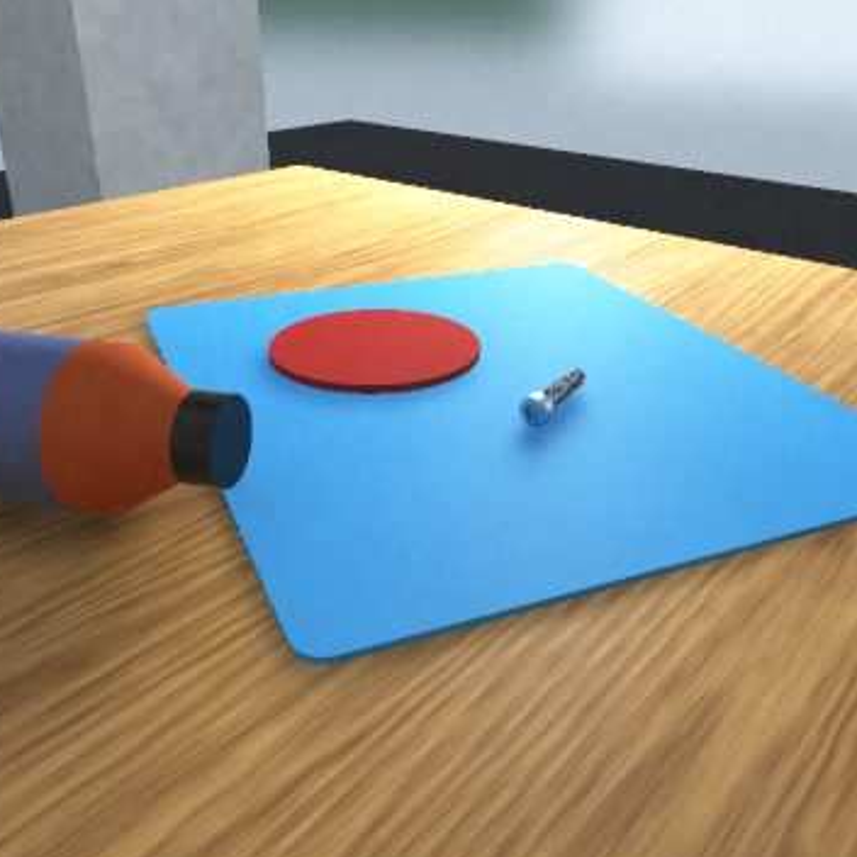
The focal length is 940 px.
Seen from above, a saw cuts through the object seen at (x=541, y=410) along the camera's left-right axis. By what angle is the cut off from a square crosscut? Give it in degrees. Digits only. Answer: 33
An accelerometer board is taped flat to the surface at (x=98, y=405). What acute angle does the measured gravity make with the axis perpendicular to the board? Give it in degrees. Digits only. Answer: 54
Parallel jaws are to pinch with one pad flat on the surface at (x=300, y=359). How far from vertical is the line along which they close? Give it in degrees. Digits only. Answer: 1
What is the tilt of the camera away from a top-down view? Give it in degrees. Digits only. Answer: 64
